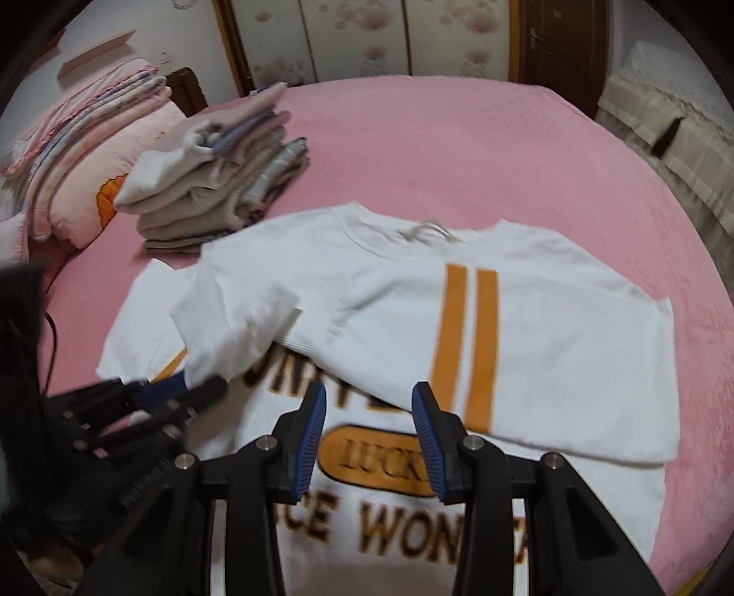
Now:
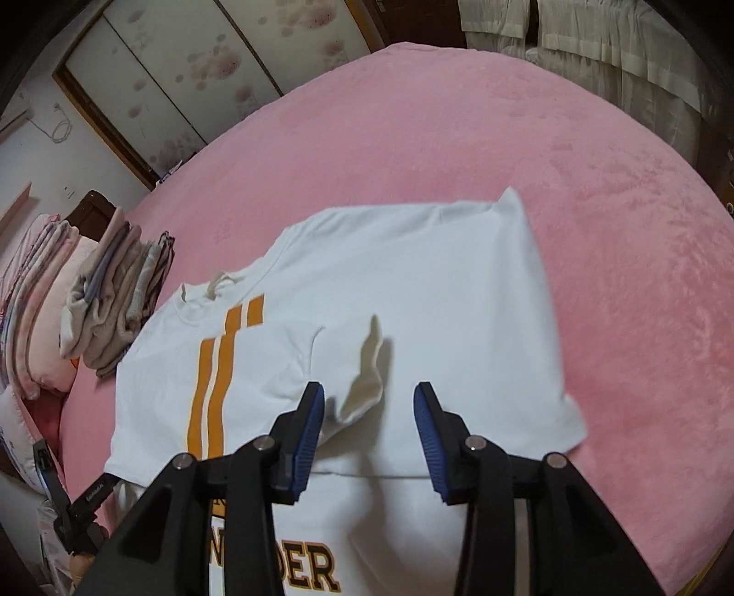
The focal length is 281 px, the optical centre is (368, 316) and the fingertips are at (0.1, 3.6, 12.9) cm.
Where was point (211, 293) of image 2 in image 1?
[411, 233]
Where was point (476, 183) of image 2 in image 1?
[645, 279]
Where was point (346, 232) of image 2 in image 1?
[568, 261]
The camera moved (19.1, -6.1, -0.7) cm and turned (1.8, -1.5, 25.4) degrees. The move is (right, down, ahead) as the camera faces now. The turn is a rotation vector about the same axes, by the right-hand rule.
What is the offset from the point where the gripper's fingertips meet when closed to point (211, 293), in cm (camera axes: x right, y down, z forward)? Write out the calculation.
In image 1: (411, 233)
Lens distortion: too large to triangulate
Depth by eye ≈ 28.2 cm
Right of the camera ≈ -17.8 cm
Down from the camera ≈ -2.6 cm
Offset = (right, down, depth) - fingertips = (-17.8, -2.6, 28.2) - (0.1, 3.6, 12.9) = (-17.9, -6.2, 15.3) cm
Is that point where the fingertips would close? no
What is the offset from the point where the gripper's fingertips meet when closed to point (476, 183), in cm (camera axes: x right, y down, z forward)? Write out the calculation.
In image 1: (645, 279)
Lens distortion: too large to triangulate
Depth by eye ≈ 21.1 cm
Right of the camera ≈ 9.4 cm
Down from the camera ≈ -11.6 cm
Offset = (right, down, depth) - fingertips = (9.4, -11.6, 21.1) - (0.1, 3.6, 12.9) = (9.3, -15.2, 8.2) cm
Is that point where the fingertips would close? no
